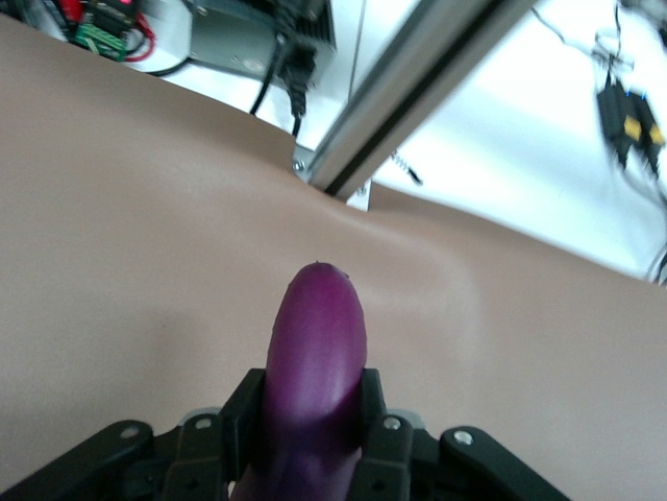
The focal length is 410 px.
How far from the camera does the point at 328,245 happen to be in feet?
1.10

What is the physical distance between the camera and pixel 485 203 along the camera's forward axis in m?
0.44

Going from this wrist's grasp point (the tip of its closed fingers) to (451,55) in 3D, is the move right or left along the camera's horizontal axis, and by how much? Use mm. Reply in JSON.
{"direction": "right", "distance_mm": 70}

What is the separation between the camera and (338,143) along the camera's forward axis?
29.0 cm

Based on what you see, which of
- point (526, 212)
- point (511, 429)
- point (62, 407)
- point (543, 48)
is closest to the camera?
point (62, 407)

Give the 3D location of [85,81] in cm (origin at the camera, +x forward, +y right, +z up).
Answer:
(29.4, -18.4, 12.7)

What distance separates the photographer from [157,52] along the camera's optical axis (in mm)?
343

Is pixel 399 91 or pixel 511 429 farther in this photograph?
pixel 511 429

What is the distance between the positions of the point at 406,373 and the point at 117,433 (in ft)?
0.83

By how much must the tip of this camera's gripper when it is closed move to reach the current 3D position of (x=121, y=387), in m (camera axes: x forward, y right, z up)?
(0.078, -0.120, -0.018)

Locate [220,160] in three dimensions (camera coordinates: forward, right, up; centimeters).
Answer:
(32.0, -9.2, 7.5)

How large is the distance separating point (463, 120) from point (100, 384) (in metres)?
0.44

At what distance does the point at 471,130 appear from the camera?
47.1cm

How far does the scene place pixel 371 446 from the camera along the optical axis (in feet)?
0.34

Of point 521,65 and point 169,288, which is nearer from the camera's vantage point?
point 169,288

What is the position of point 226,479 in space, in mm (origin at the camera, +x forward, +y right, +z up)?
(93, -26, -52)

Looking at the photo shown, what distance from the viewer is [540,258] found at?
1.473ft

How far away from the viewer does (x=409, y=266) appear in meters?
0.37

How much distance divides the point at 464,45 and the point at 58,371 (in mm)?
285

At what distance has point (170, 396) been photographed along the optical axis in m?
0.25

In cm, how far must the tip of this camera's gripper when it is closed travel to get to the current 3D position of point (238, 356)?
12.7

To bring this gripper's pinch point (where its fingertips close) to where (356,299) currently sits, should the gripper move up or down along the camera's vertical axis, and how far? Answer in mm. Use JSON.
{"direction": "up", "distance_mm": 45}

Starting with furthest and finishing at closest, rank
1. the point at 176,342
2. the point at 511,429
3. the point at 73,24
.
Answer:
the point at 511,429, the point at 73,24, the point at 176,342

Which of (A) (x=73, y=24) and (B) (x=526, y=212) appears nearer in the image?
(A) (x=73, y=24)

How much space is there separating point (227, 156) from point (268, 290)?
114 millimetres

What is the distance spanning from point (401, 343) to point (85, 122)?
292mm

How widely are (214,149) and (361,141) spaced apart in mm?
122
